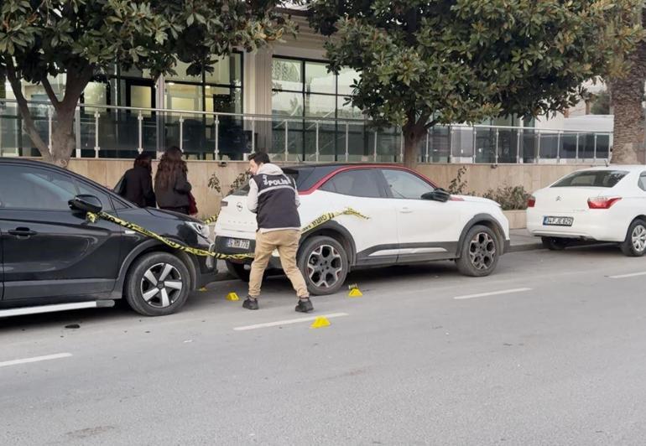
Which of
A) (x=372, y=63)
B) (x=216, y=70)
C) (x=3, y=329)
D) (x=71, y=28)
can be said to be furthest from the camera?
(x=216, y=70)

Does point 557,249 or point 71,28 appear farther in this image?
point 557,249

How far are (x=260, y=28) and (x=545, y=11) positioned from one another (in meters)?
5.06

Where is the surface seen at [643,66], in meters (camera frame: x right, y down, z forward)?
(7.71, -3.77, 16.73)

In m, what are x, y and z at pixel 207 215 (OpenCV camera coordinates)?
(-2.26, -0.14, 13.62)

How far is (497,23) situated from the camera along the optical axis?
11.5 meters

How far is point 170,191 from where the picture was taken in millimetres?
9250

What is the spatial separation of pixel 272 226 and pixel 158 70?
353 cm

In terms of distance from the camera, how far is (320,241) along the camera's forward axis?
846 cm

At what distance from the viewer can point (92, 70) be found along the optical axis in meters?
9.38

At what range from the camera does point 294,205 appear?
24.7 ft

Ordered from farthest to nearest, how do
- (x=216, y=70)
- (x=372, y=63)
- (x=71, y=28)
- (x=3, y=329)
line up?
(x=216, y=70) > (x=372, y=63) > (x=71, y=28) > (x=3, y=329)

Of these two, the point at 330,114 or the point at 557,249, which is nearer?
the point at 557,249

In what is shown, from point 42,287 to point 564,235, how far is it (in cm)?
877

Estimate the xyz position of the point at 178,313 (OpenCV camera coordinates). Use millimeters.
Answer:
(-1579, 993, 7578)

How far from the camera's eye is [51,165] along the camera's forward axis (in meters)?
7.02

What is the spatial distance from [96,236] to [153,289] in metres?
0.84

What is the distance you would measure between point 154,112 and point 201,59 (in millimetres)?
4089

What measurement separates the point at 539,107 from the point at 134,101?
362 inches

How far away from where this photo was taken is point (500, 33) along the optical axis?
11492 mm

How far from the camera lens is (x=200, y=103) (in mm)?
17500

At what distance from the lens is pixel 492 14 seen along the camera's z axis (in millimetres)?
11117

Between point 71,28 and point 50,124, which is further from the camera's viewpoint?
point 50,124
